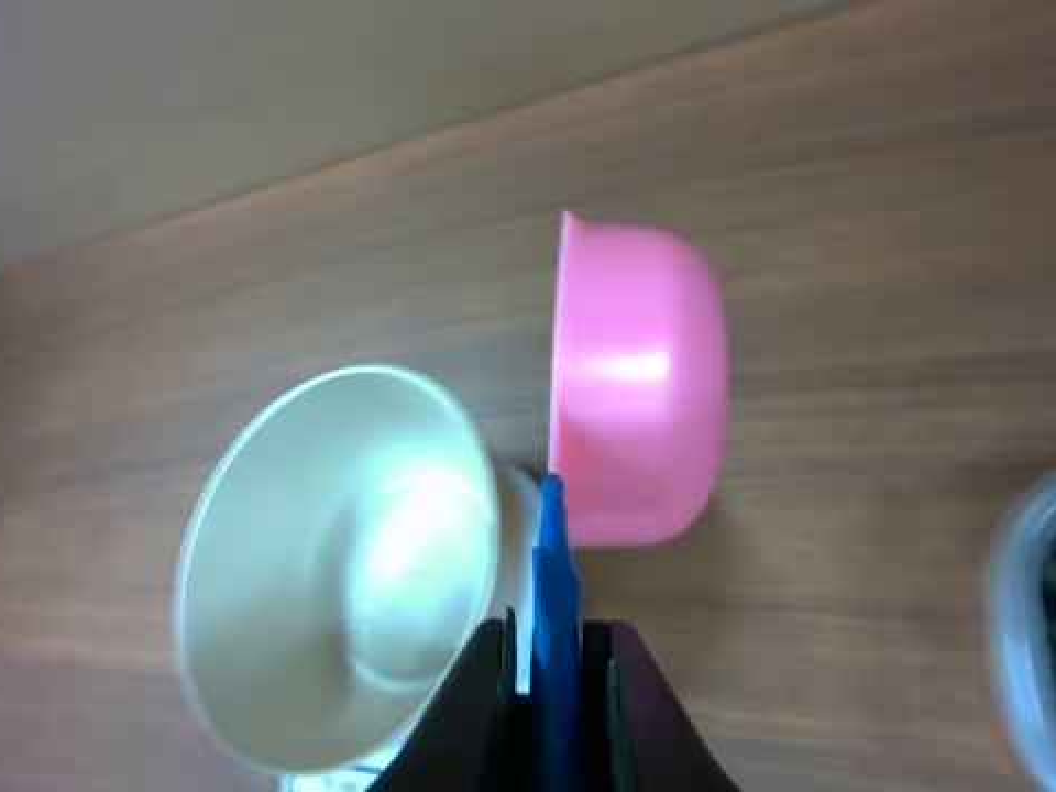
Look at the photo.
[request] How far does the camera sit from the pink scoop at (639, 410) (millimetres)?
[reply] It's roughly 127 millimetres from the lens.
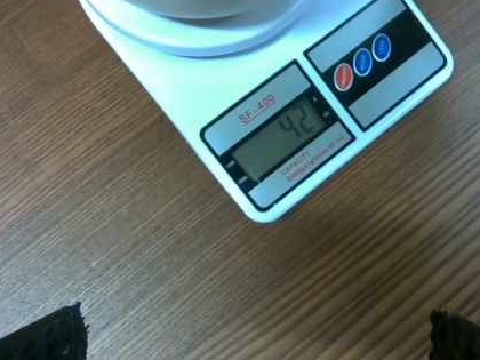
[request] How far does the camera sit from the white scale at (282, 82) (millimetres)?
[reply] It's roughly 202 millimetres from the lens.
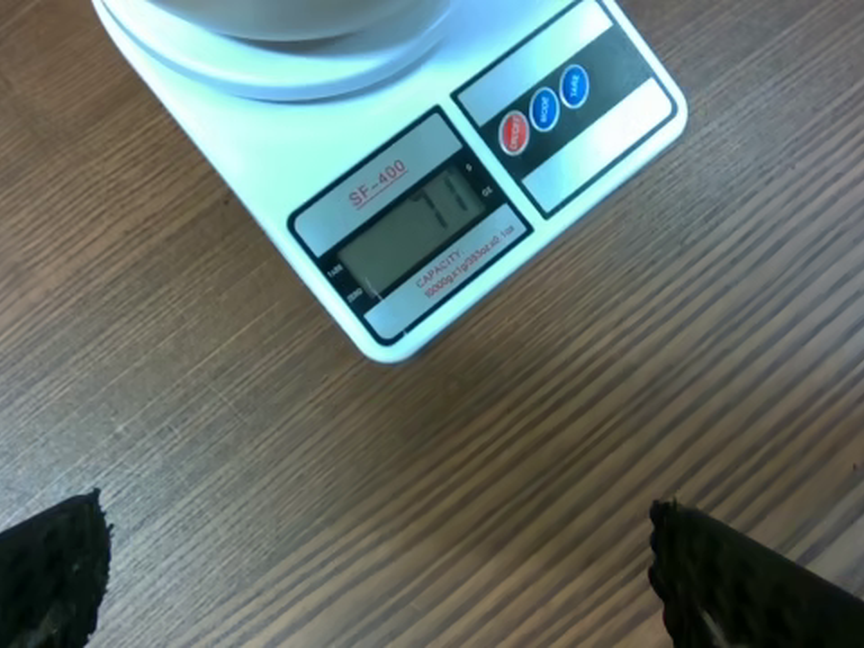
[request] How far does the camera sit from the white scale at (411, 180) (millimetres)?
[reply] It's roughly 201 millimetres from the lens.
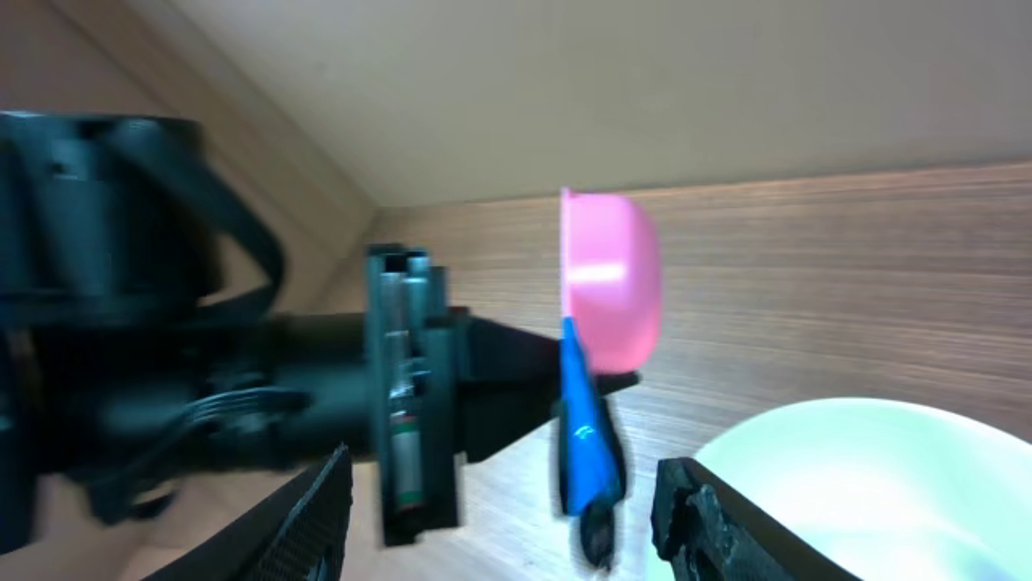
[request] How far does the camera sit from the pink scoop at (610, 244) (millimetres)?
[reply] It's roughly 181 millimetres from the lens.
